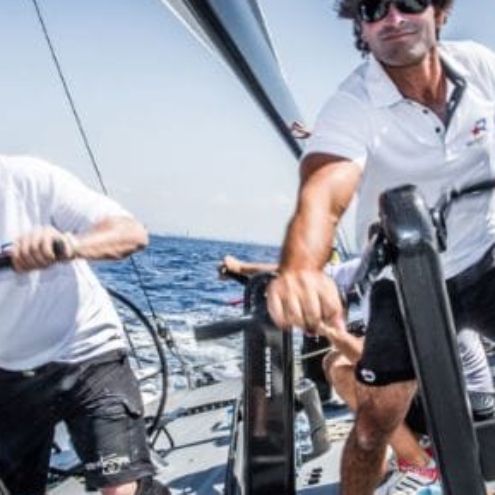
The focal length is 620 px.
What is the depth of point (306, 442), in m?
3.551
